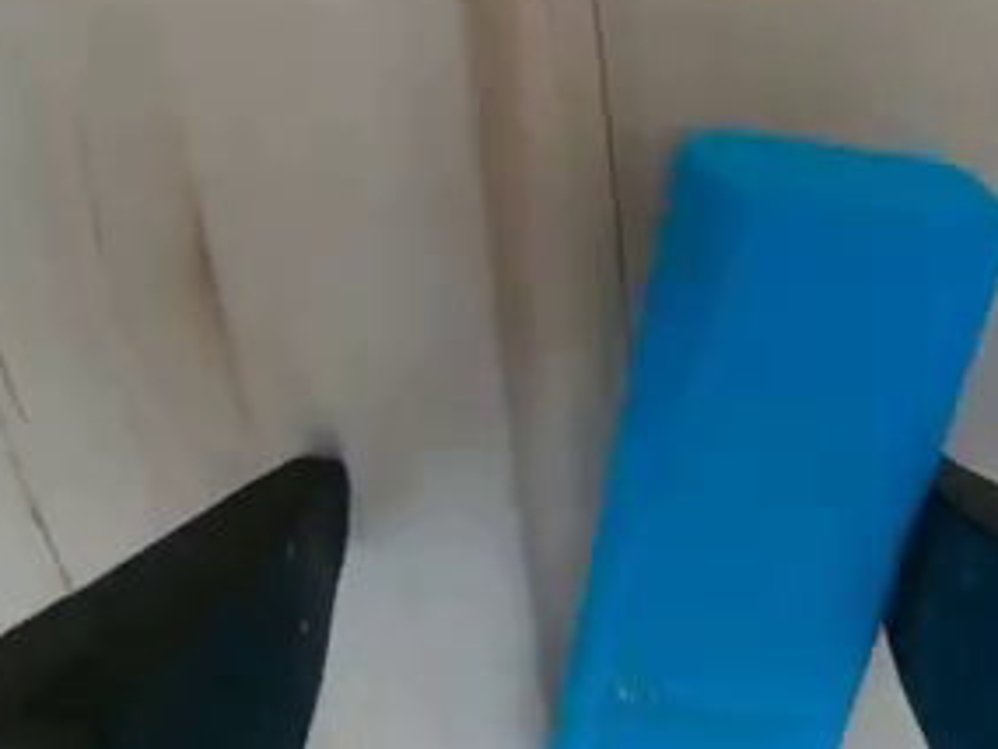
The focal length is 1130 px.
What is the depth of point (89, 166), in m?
0.090
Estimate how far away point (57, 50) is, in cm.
8.6
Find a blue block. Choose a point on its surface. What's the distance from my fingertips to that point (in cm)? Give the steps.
Where the fingertips would meet: pixel (602, 499), depth ~ 10.9 cm
Blue block: pixel (835, 246), depth ~ 7.8 cm
Ahead = object depth - fingertip depth = 7.8 - 10.9 = -3.1 cm
Right of the fingertips ~ 1.3 cm
Down from the fingertips ~ -2.3 cm
Distance = sqrt(ahead**2 + right**2 + down**2) = sqrt((-3.1)**2 + 1.3**2 + (-2.3)**2) = 4.1 cm
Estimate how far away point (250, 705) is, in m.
0.086
